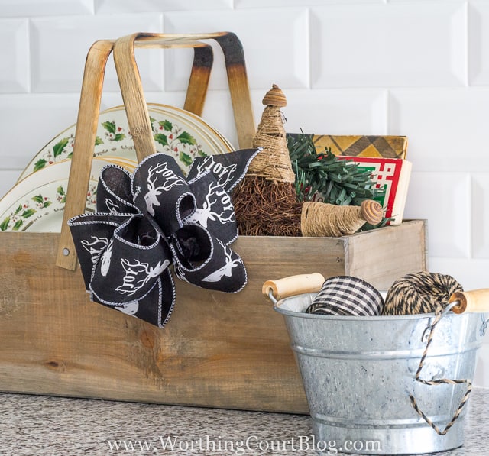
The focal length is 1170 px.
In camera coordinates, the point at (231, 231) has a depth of 106cm.
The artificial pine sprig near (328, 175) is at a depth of 119cm.
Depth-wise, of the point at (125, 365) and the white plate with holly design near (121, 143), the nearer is the point at (125, 365).
